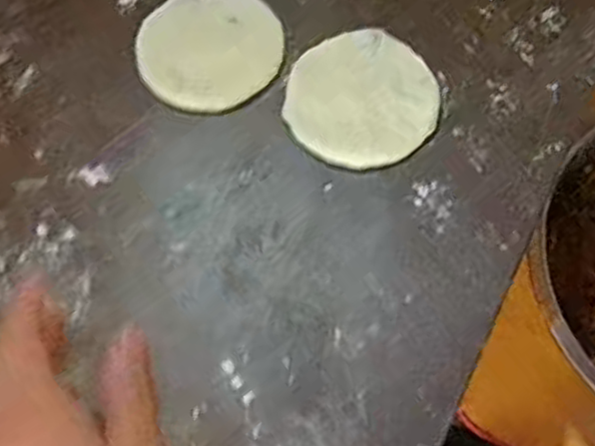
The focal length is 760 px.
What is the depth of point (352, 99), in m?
0.494
